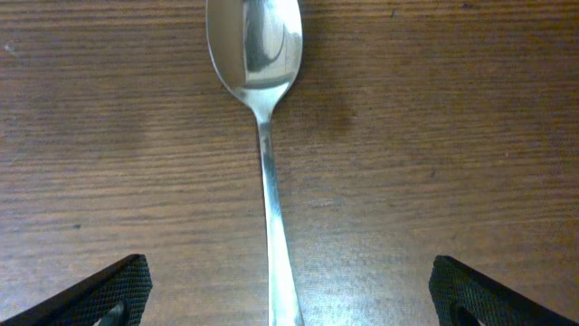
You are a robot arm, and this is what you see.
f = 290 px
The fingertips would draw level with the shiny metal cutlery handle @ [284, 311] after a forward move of 1.3 inches.
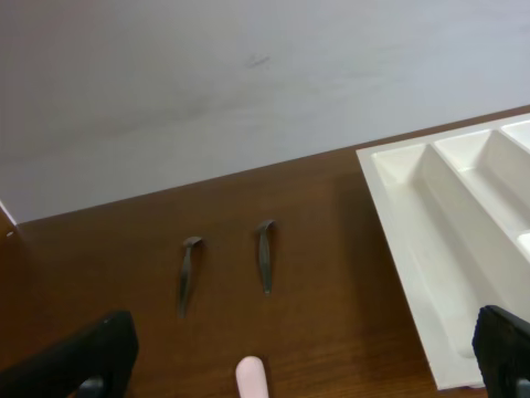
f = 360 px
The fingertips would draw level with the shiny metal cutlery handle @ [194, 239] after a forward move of 12.8 inches.
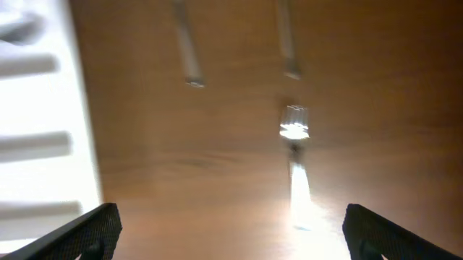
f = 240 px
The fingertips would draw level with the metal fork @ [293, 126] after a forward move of 9.2 inches.
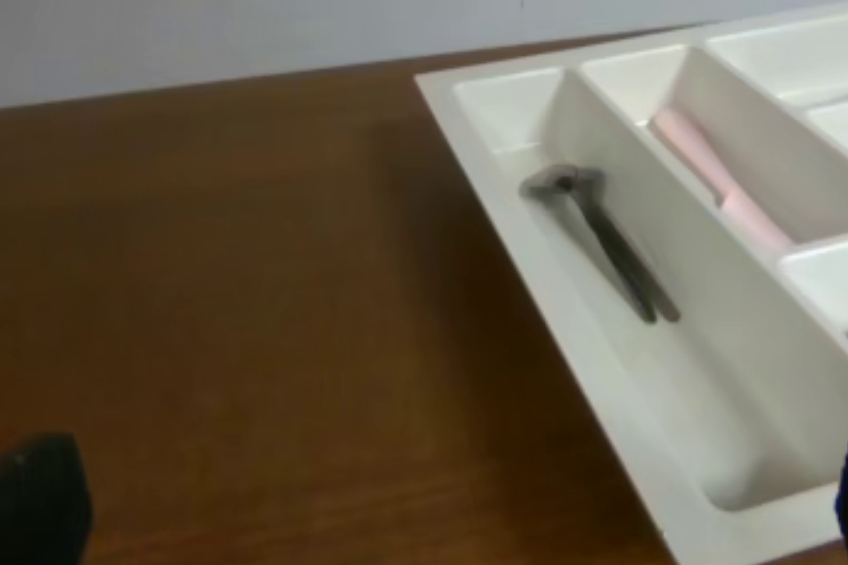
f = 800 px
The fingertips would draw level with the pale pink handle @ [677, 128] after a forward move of 15.1 inches.
